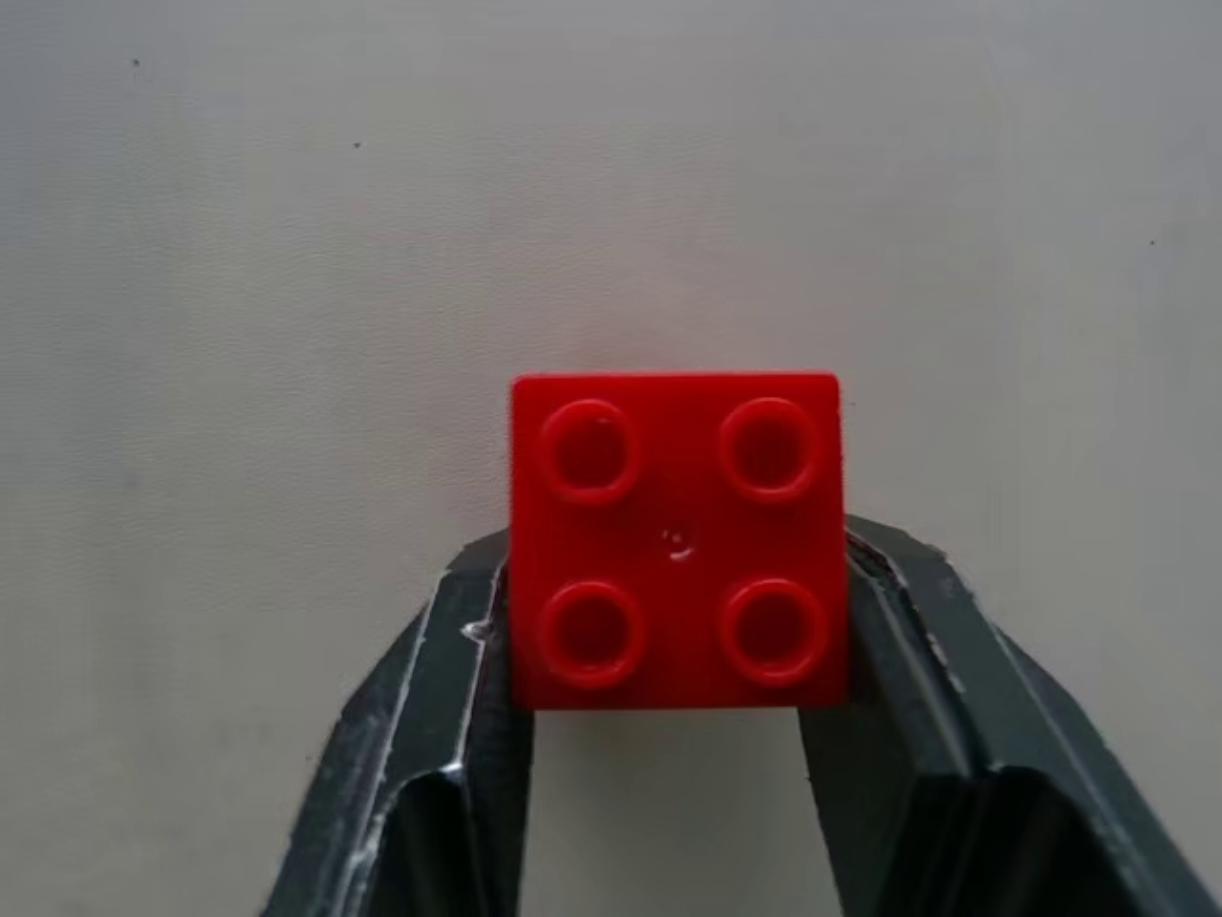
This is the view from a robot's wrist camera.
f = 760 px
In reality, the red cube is 3.2 centimeters wide.
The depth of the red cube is 7.3 centimeters.
